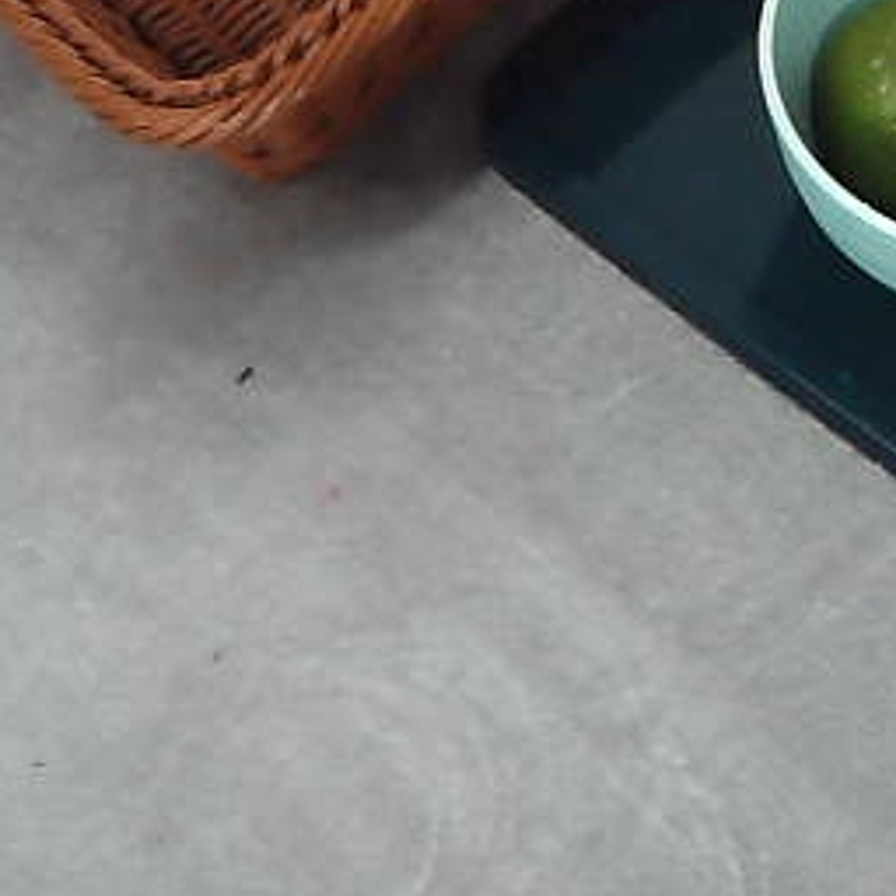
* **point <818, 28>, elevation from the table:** 4.2cm
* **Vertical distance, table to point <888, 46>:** 5.4cm
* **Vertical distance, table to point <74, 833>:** 0.0cm
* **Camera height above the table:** 33.4cm
